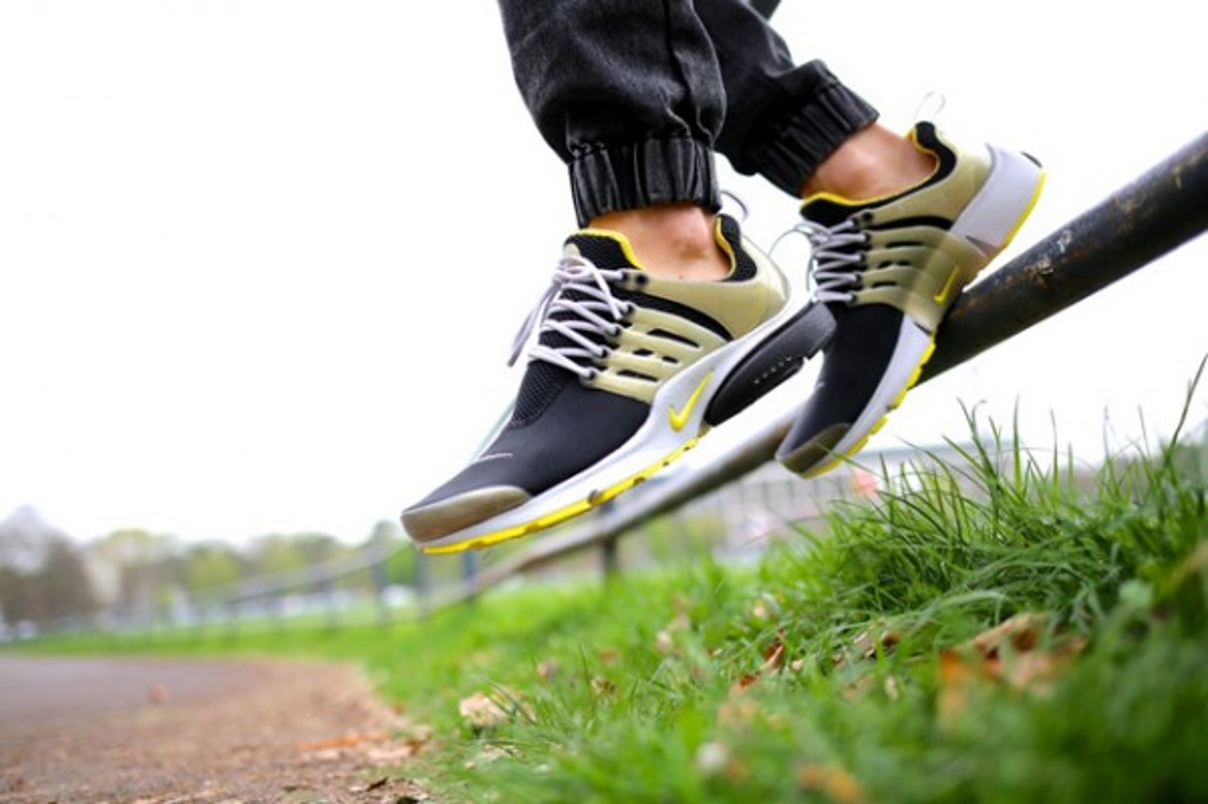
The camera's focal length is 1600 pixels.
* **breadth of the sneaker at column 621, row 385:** 12.3 cm
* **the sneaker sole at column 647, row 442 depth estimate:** 93.6 cm
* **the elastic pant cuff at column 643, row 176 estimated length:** 8.4 cm
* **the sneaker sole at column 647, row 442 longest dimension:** 27.7 cm
